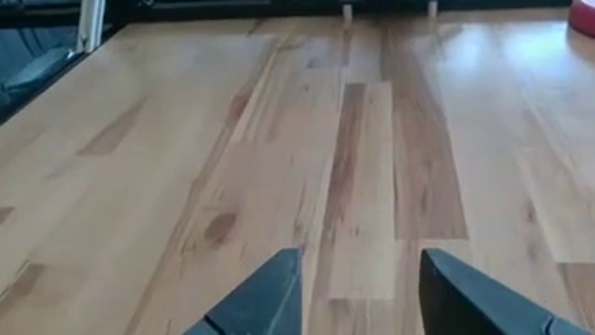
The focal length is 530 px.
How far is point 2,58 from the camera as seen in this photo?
2.777 metres

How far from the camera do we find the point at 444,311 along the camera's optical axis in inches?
3.49

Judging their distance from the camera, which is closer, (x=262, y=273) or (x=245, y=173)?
(x=262, y=273)

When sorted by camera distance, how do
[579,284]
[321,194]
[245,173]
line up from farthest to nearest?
[245,173], [321,194], [579,284]

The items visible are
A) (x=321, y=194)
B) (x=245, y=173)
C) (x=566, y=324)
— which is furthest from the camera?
(x=245, y=173)

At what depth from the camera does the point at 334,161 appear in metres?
0.401

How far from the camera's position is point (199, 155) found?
0.428 meters

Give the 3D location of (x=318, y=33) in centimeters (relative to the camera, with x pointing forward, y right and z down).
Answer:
(64.7, 2.5, -16.2)

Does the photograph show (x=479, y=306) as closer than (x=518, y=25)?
Yes

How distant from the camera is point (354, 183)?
0.375 metres

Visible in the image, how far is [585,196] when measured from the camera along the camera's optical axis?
0.337m

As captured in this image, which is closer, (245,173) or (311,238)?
(311,238)

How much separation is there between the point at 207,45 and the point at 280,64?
12.2 centimetres

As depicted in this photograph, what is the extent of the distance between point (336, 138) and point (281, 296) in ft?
1.159

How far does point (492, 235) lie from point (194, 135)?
10.21 inches

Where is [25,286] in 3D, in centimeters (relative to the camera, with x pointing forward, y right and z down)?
(31.9, -16.1, 7.1)

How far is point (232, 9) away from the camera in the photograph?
734mm

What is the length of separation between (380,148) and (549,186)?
4.90 inches

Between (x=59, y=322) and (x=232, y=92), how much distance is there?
289 mm

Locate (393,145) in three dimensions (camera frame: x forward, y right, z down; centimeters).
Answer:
(41.2, 7.5, -1.7)

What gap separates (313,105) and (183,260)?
0.212 meters

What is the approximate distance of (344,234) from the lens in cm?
32.9

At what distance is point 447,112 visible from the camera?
0.450 metres
